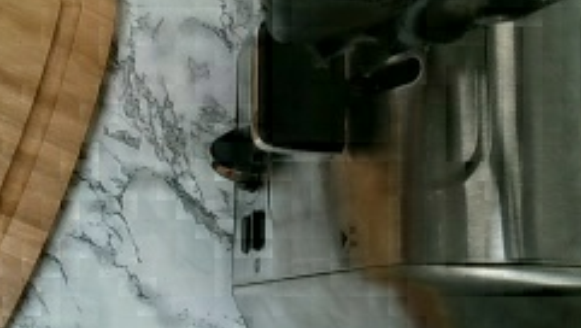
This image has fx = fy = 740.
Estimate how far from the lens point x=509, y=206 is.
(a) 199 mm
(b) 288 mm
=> (a) 199 mm
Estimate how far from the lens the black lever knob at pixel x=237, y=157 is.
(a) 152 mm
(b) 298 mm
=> (b) 298 mm
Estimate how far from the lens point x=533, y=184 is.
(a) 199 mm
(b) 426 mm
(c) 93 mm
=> (a) 199 mm
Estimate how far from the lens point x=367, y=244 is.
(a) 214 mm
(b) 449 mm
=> (a) 214 mm
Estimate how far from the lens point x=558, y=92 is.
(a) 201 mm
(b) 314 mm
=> (a) 201 mm
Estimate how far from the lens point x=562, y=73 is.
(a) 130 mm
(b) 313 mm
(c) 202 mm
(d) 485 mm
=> (c) 202 mm
